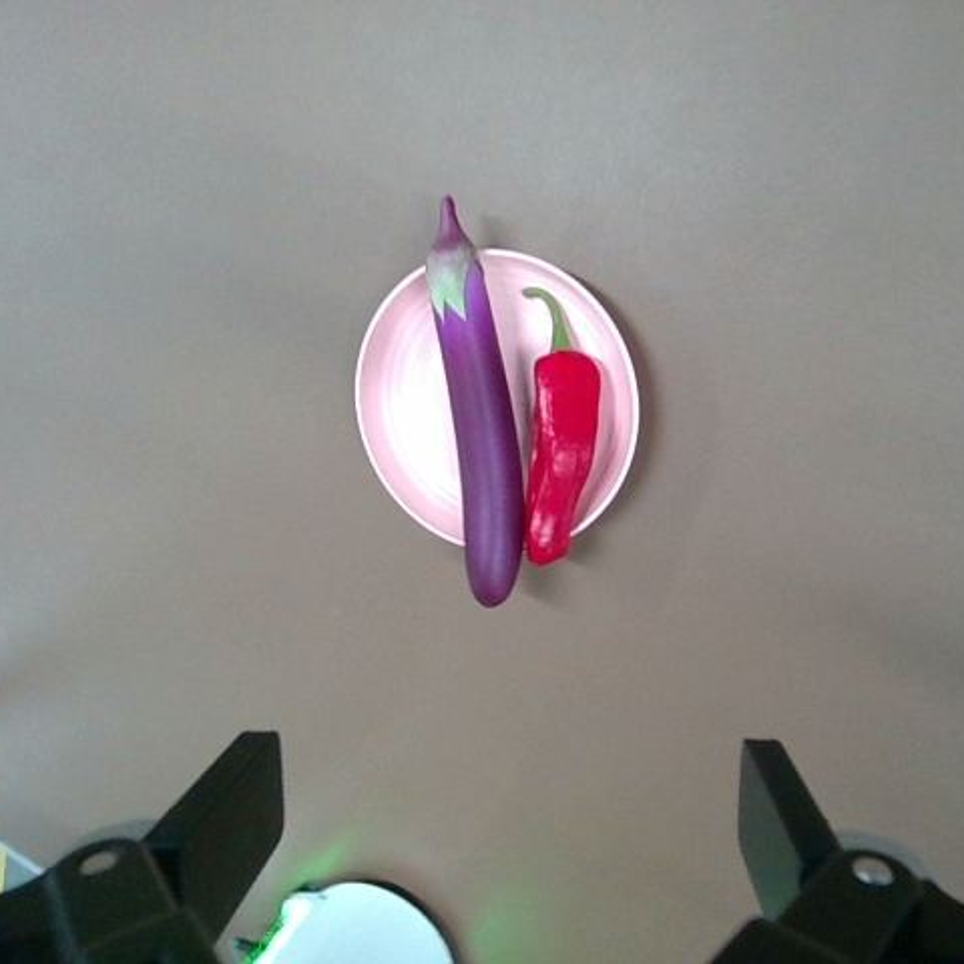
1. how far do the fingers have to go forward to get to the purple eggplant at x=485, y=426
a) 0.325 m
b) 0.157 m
a)
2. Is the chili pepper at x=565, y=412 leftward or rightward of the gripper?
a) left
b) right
b)
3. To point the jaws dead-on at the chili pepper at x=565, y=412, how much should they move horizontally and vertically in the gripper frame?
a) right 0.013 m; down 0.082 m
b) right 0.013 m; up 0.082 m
b)
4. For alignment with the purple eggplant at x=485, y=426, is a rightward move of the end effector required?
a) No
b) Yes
a)
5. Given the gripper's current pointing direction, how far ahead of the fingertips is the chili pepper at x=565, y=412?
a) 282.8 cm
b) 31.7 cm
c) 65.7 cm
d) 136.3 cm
b)
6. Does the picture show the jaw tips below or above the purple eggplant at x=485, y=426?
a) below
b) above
a)
